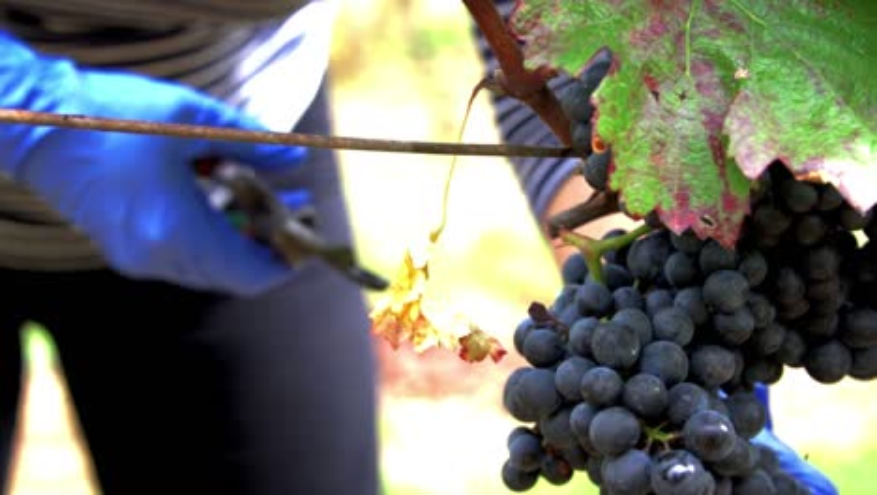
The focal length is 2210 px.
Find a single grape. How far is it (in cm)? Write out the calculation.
Pixel: (613, 430)
Edge pixels: (591, 443), (638, 420)
Span in the image = sqrt((638 - 591)^2 + (443 - 420)^2) = 52 px
True span: about 1.4 cm
Distance = focal length * true span / span in the image = 2210 * 1.4 / 52 = 59.5 cm
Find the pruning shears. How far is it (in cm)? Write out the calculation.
Pixel: (276, 220)
Edge pixels: (195, 165), (383, 289)
Span in the image = sqrt((383 - 195)^2 + (289 - 165)^2) = 225 px
True span: about 11.5 cm
Distance = focal length * true span / span in the image = 2210 * 11.5 / 225 = 113.0 cm
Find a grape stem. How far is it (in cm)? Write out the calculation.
Pixel: (600, 246)
Edge pixels: (579, 252), (651, 229)
Span in the image = sqrt((651 - 579)^2 + (252 - 229)^2) = 76 px
True span: about 2.1 cm
Distance = focal length * true span / span in the image = 2210 * 2.1 / 76 = 61.1 cm
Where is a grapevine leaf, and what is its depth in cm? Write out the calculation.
Pixel: (420, 325)
Edge pixels: (388, 289), (497, 360)
Span in the image = sqrt((497 - 388)^2 + (360 - 289)^2) = 130 px
True span: about 3.7 cm
Distance = focal length * true span / span in the image = 2210 * 3.7 / 130 = 62.9 cm
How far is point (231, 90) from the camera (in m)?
1.037
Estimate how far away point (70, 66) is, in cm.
101.2
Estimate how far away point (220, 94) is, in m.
1.047
